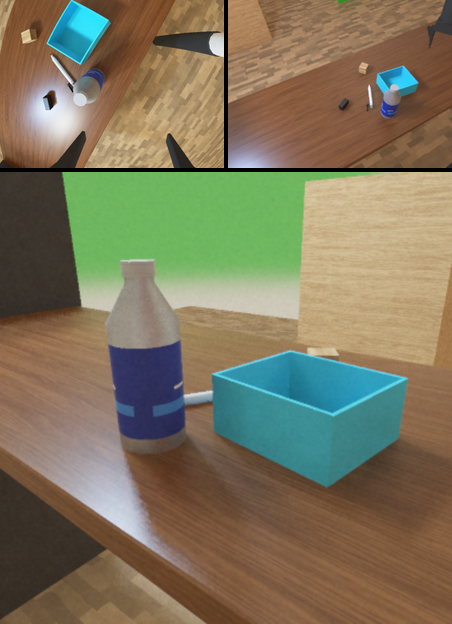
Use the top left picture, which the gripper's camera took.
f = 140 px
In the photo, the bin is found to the left of the gripper.
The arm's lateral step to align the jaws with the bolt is 19 centimetres left.
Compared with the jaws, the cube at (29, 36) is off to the left.
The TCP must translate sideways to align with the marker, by 21 centimetres left.
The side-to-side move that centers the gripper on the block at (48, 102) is 28 centimetres left.
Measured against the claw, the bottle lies left.
